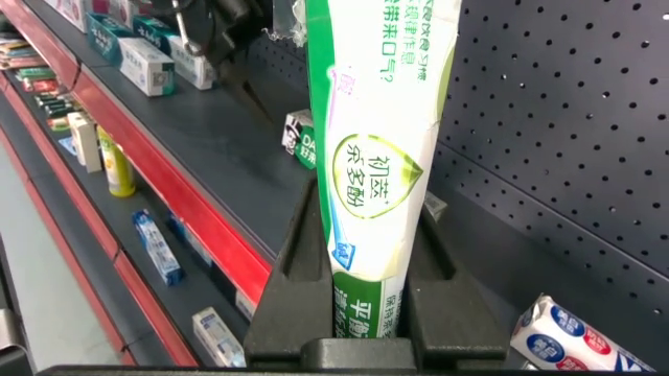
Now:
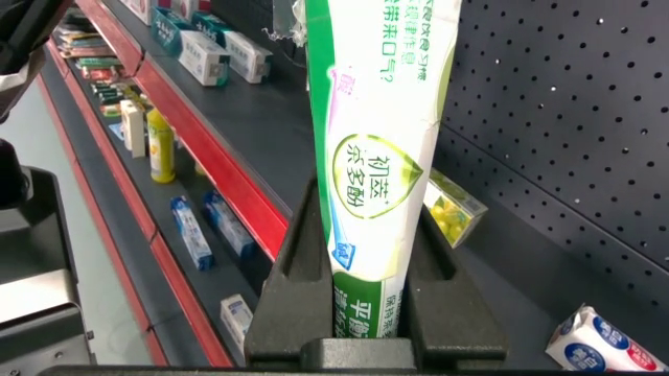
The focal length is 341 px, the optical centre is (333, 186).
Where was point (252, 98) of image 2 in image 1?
[202, 107]
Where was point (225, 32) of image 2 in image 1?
[169, 37]
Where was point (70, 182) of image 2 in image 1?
[25, 201]
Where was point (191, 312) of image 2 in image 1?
[163, 330]
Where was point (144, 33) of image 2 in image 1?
[81, 42]
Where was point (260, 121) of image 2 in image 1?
[212, 130]
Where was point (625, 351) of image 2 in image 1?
[581, 338]
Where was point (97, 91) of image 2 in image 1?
[43, 104]
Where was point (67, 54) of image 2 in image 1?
[5, 66]
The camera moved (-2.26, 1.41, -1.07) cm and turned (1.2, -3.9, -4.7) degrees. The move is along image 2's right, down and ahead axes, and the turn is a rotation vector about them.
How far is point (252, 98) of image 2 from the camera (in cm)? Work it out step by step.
In image 1: (202, 107)
Lens distortion: small
Corrected for the turn = (202, 107) rotated by (-1.2, 3.9, 4.7) degrees = (235, 107)
Parallax in x = 235 - 252 = -17 px
Pixels from centre = 235 - 333 = -98 px
Depth = (focal length · move right - pixels from centre · move ahead) / parallax = (341 · (-2.26) - (-98) · (-1.07)) / (-17) = (-770.66 - 104.86) / (-17) = -875.52 / (-17) = 51.5 cm
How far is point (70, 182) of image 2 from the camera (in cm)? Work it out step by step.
In image 1: (25, 201)
Lens distortion: small
Corrected for the turn = (25, 201) rotated by (-1.2, 3.9, 4.7) degrees = (64, 184)
Parallax in x = 64 - 70 = -6 px, too small to triangulate
Estimated depth ≈ 148.4 cm
